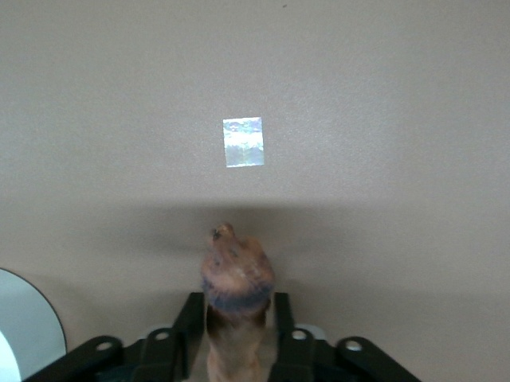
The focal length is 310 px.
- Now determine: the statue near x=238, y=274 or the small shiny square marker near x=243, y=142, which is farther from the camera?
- the small shiny square marker
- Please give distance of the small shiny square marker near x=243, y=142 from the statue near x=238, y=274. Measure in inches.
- about 3.5 inches
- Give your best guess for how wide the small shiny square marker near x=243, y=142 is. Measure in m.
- about 0.024 meters
